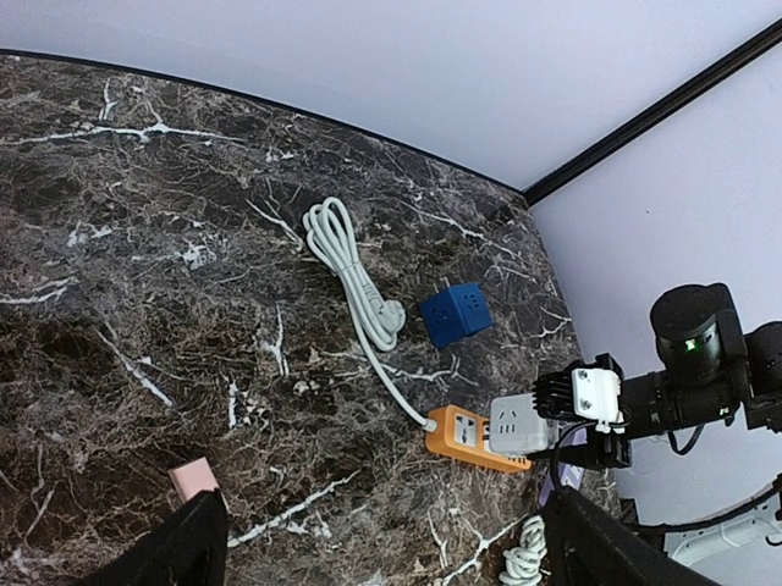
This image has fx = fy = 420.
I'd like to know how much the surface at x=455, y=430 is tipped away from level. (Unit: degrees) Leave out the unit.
2

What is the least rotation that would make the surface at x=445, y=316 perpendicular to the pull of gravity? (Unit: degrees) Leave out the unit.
88

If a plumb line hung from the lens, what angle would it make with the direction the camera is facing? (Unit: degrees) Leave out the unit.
47

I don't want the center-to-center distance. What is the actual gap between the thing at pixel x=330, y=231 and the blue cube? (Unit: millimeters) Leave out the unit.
64

